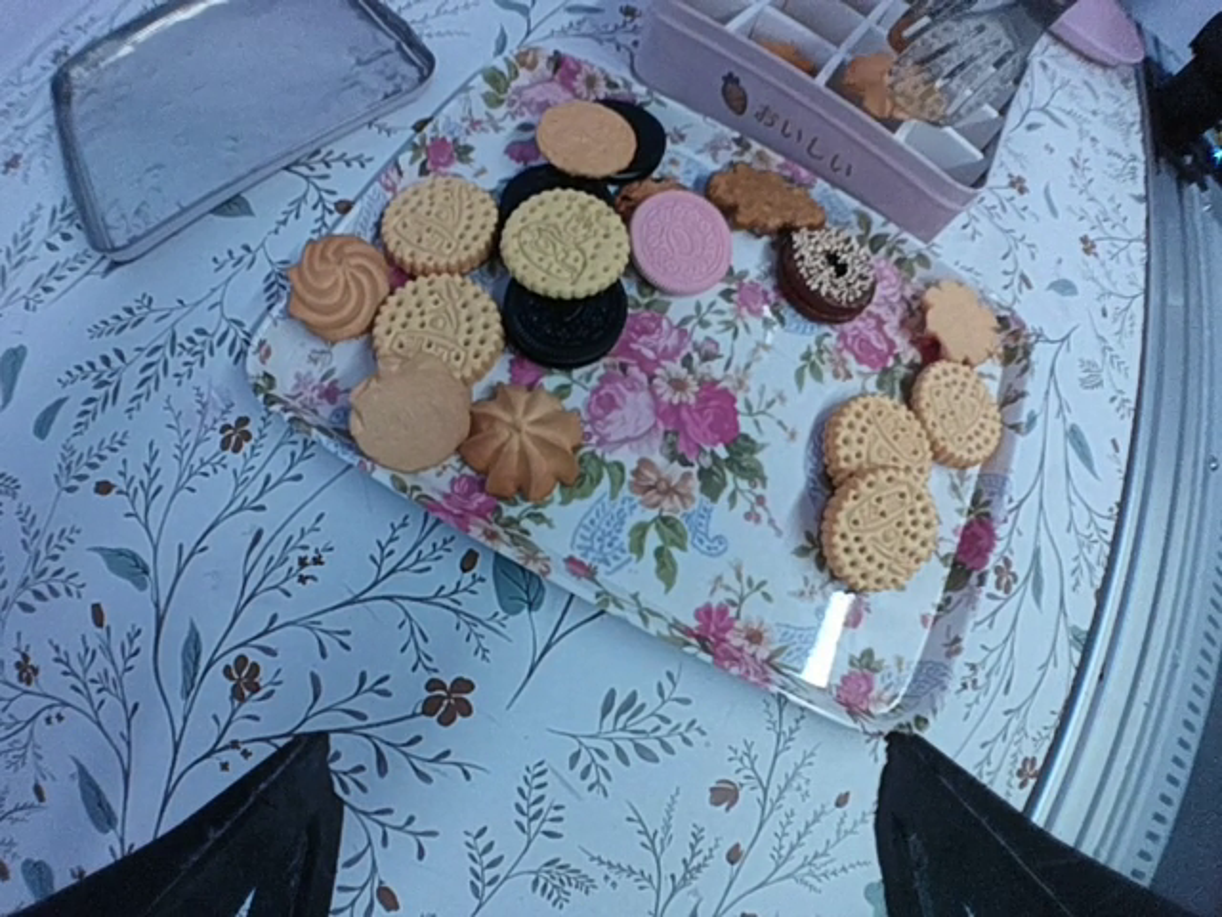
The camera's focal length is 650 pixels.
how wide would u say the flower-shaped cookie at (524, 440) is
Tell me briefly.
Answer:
4 cm wide.
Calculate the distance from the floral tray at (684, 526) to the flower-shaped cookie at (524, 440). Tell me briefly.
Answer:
I get 7 cm.
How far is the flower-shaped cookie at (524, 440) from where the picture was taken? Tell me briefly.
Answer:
About 22 cm from the camera.
